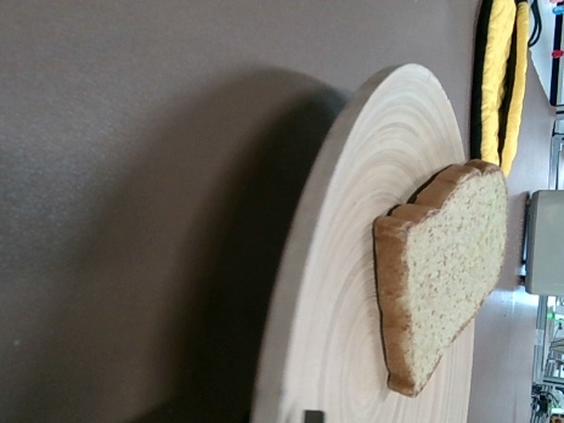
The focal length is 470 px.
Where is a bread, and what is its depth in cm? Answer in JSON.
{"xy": [438, 242], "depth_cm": 26.2}
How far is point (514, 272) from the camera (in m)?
0.980
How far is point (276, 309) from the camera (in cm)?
12.5
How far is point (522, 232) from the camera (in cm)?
104.3
